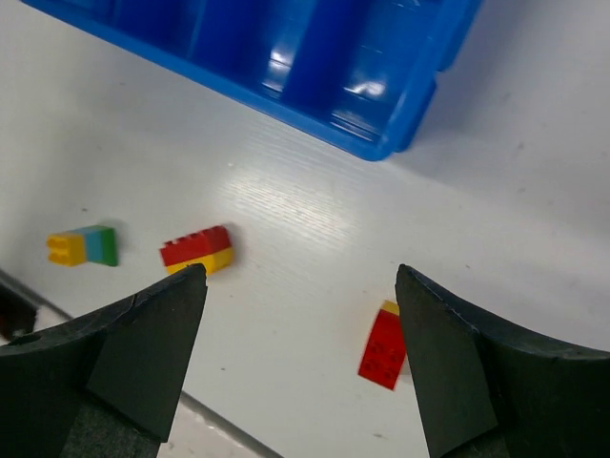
- Relative to the yellow lego at (67, 245), is the camera's pointing error a rightward one?
- Yes.
- Which way, right or left in the camera's view, would the yellow lego at (67, 245) move if kicked on the side turned away from the yellow brick at (388, 305)?
- Right.
